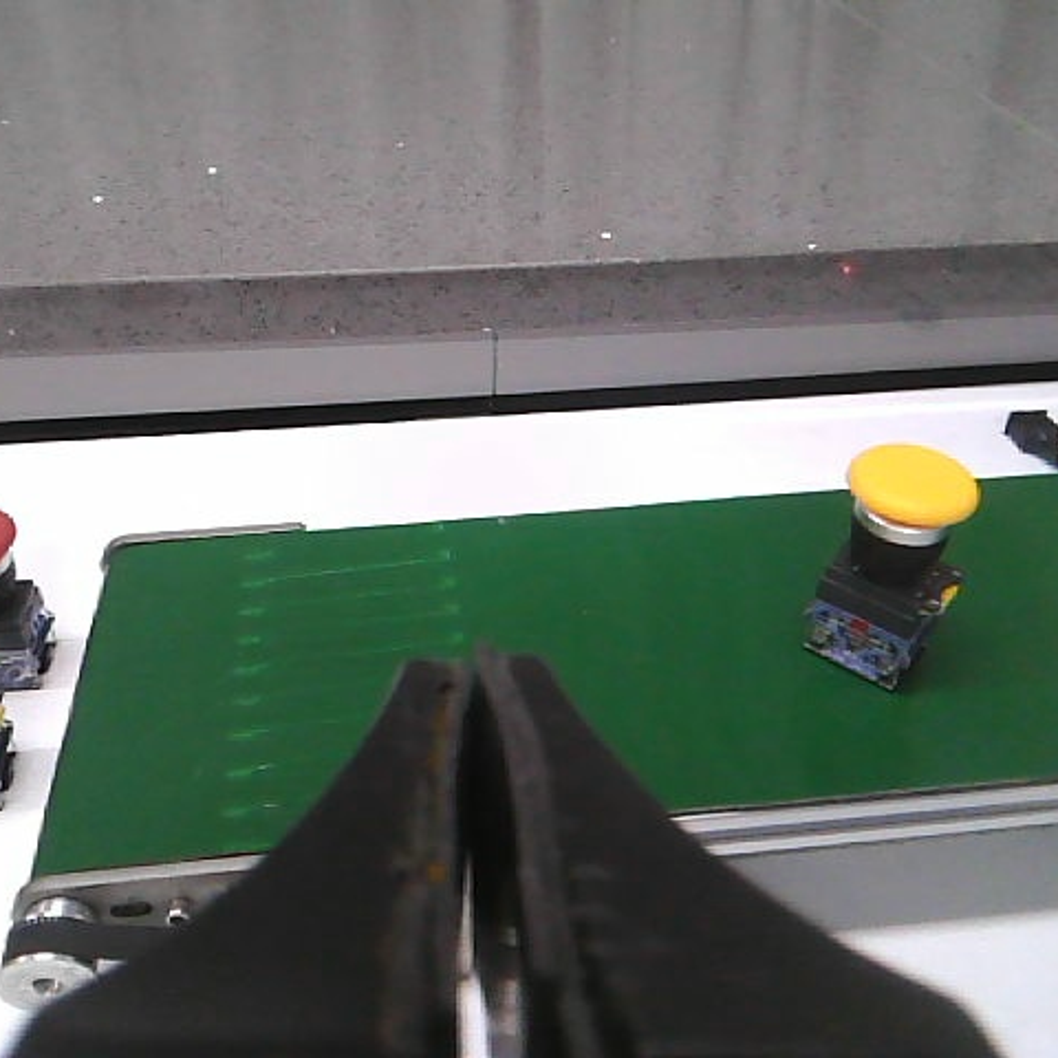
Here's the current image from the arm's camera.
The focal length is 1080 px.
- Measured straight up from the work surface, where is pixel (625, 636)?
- ~68 millimetres
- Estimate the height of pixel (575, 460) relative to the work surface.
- ~0 millimetres
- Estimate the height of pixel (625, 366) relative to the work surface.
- ~23 millimetres
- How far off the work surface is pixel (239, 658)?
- ~68 millimetres
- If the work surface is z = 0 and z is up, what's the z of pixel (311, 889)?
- ~280 millimetres
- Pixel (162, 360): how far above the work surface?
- ~44 millimetres
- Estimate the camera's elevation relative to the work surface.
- ~343 millimetres
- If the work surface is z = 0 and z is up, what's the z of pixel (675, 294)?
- ~72 millimetres
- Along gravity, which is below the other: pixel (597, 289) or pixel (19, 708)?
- Pixel (19, 708)
